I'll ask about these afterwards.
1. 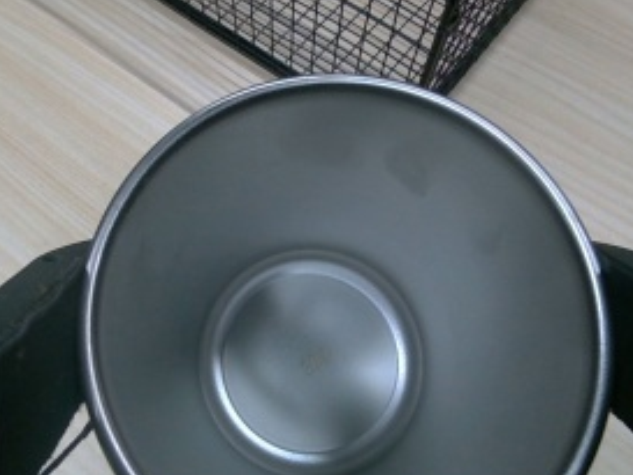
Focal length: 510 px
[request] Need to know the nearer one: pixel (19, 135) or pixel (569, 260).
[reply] Pixel (569, 260)
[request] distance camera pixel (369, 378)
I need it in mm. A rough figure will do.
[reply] 109 mm
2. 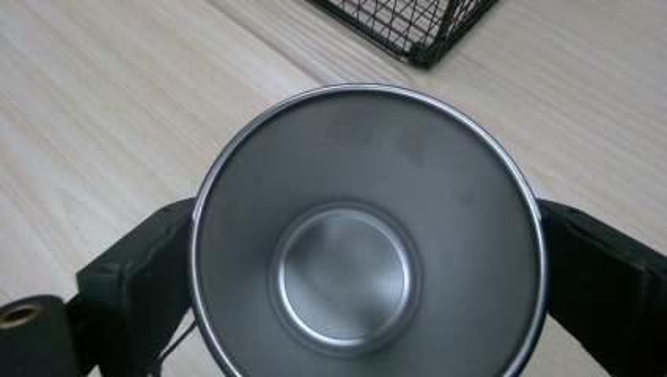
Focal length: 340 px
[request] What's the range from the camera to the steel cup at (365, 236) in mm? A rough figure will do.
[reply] 116 mm
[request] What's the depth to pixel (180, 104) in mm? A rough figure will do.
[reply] 220 mm
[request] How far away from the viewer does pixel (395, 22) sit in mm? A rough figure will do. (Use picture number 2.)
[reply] 248 mm
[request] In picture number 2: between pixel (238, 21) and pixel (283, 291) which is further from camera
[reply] Pixel (238, 21)
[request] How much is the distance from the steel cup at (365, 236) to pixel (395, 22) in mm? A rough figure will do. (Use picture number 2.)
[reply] 193 mm
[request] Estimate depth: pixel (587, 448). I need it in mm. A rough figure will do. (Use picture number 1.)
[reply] 76 mm
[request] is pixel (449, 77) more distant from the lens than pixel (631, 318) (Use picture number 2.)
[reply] Yes
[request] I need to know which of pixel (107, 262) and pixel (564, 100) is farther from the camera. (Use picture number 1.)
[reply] Pixel (564, 100)
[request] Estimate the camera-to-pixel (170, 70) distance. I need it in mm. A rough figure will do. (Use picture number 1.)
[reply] 284 mm
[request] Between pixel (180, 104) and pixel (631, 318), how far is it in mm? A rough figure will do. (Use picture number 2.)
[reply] 233 mm
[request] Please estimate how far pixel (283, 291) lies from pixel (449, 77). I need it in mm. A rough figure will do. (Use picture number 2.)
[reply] 189 mm
